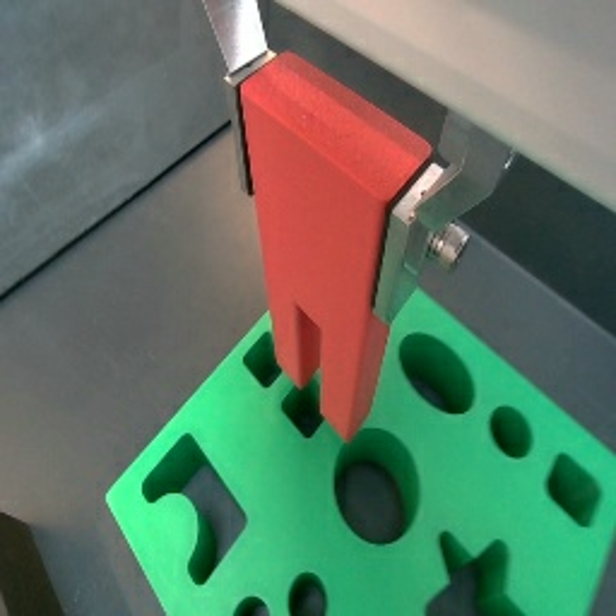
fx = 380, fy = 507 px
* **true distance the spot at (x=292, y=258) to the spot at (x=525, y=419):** 7.5 in.
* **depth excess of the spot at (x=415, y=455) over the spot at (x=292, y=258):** 3.3 in.
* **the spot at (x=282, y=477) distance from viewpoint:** 9.2 in.
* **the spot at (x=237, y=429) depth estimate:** 9.8 in.
